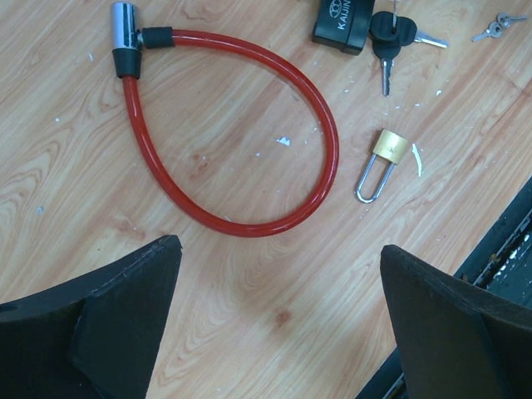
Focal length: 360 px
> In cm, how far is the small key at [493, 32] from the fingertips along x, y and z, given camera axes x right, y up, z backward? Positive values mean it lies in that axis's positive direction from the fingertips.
(21.9, 19.4, -21.5)
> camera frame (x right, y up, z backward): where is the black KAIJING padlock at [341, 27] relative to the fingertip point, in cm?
(5.5, 17.8, -17.3)
